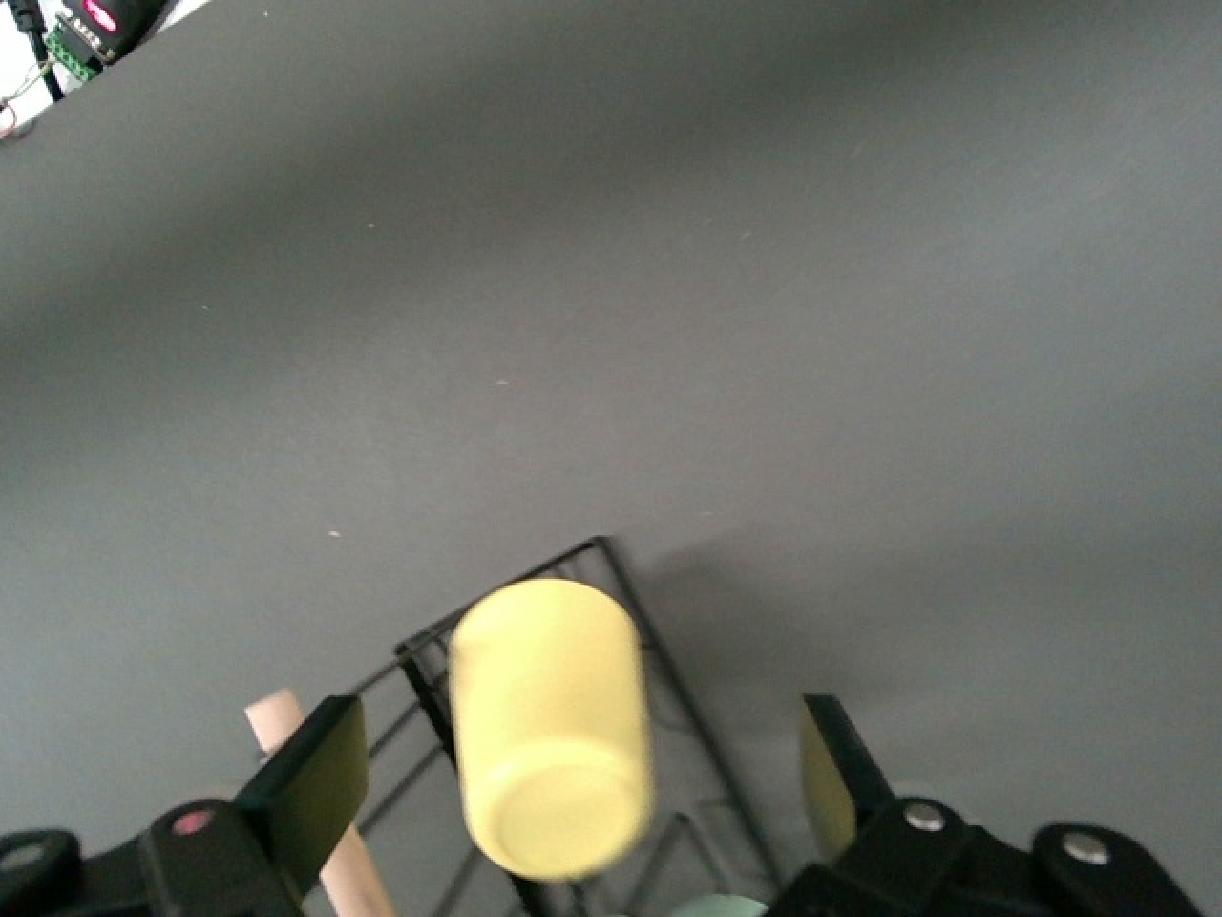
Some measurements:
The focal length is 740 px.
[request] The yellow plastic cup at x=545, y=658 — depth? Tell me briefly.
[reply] The yellow plastic cup at x=545, y=658 is at a depth of 24.5 centimetres.
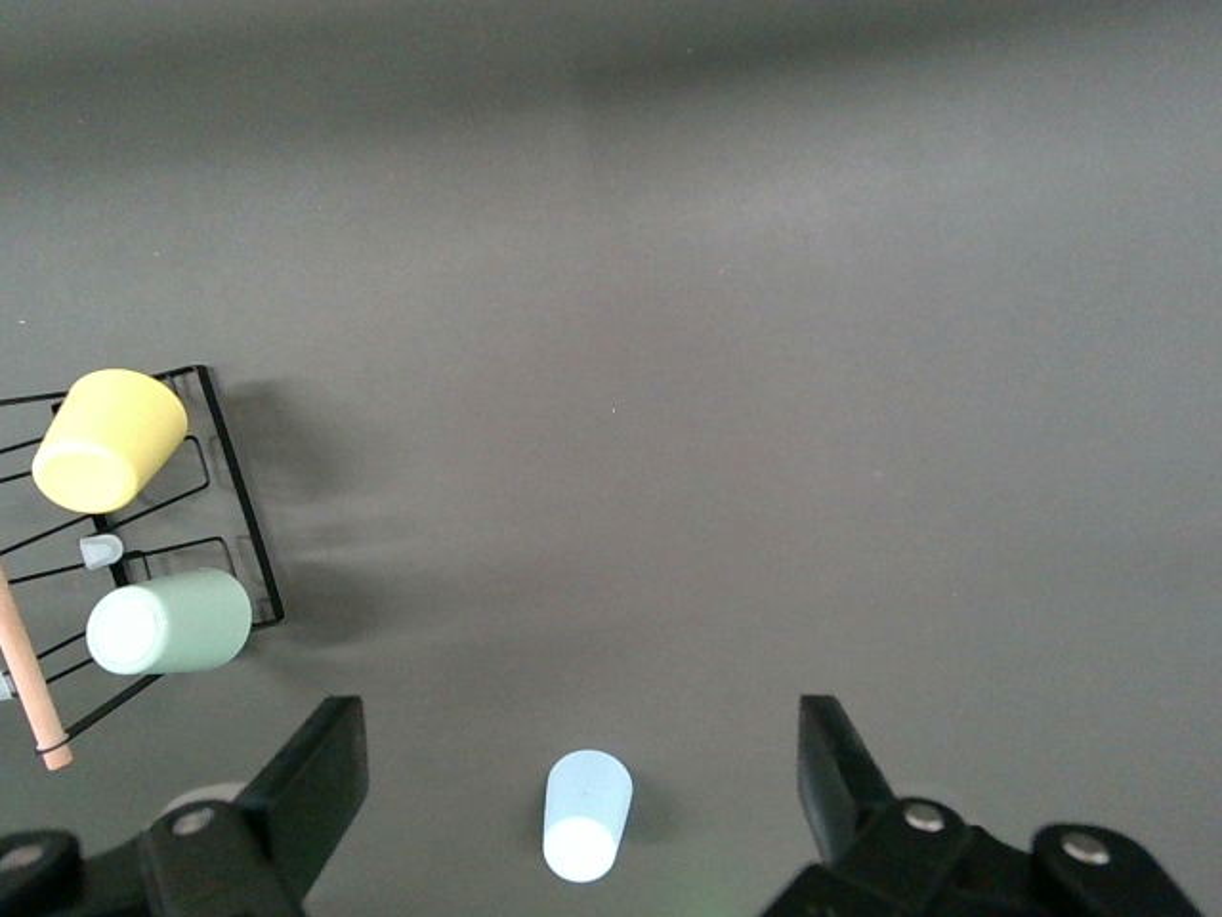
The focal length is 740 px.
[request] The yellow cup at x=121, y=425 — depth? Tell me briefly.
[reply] The yellow cup at x=121, y=425 is at a depth of 47.6 centimetres.
